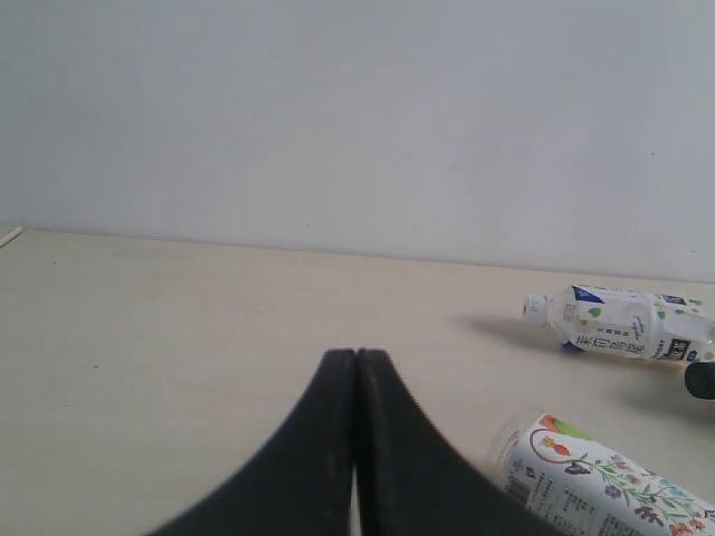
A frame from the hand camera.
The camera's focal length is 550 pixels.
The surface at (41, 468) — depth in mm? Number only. 360
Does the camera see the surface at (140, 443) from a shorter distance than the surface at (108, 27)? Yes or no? Yes
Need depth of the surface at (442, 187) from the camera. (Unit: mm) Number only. 661
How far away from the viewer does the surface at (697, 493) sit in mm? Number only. 396
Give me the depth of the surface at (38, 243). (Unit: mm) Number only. 648
